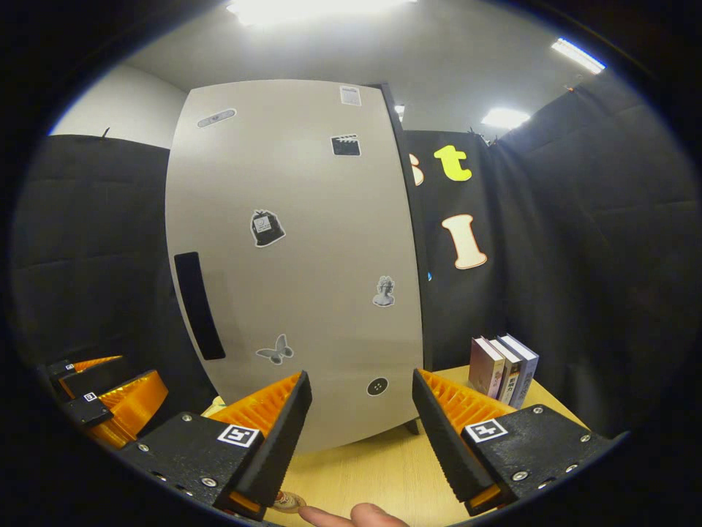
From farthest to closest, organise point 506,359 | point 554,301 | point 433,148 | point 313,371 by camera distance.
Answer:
point 433,148 > point 554,301 > point 506,359 > point 313,371

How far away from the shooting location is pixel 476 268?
0.970 metres

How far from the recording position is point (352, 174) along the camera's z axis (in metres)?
0.311

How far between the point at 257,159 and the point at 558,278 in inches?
42.08

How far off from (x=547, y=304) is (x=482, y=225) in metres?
0.534

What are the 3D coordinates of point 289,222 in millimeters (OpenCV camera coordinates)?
(-75, -57, 277)

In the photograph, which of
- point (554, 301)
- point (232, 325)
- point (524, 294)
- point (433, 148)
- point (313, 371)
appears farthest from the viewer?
point (433, 148)

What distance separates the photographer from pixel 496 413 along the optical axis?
0.238ft

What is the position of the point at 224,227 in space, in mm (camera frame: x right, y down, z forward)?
(-147, -48, 241)

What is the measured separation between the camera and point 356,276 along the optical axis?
31.9 cm

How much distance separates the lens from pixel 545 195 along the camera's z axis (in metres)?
0.713

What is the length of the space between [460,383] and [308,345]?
0.644 metres

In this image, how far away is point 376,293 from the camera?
0.334 meters

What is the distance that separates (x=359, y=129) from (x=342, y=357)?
0.395m

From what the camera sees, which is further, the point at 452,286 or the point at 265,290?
the point at 452,286

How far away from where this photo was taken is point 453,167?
109.3cm

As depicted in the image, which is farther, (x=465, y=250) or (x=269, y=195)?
(x=465, y=250)

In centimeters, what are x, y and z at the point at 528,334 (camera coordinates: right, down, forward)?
(79.0, 35.7, 77.2)

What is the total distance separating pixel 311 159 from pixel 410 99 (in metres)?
2.685

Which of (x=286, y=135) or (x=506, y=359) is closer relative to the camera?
(x=286, y=135)

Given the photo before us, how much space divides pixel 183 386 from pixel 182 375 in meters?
0.063

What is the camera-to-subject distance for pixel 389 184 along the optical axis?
338 millimetres

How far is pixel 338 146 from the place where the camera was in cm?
29.8
